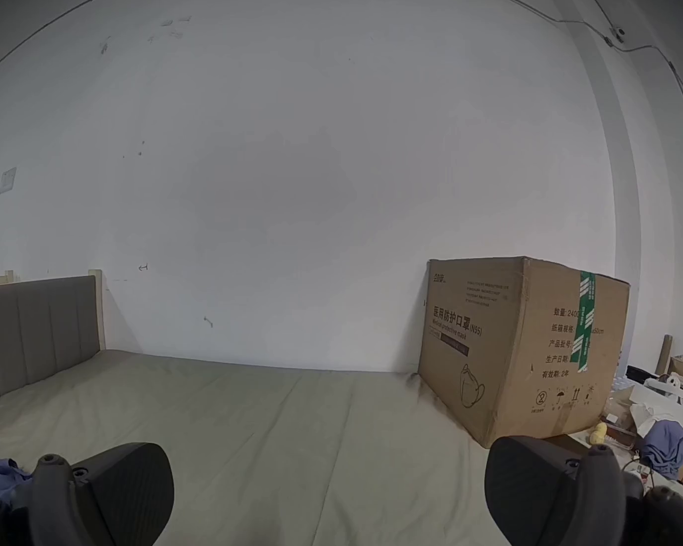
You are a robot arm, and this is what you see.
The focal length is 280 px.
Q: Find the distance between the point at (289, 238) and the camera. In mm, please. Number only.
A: 1132
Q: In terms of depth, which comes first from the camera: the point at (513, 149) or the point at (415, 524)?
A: point at (415, 524)
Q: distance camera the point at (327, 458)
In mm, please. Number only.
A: 529
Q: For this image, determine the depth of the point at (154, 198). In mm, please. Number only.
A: 1071
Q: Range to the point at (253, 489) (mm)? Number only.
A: 397
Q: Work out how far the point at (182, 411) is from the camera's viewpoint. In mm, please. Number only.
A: 635
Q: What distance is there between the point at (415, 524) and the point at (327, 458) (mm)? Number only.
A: 250
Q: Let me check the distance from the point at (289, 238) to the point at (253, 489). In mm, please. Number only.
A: 912
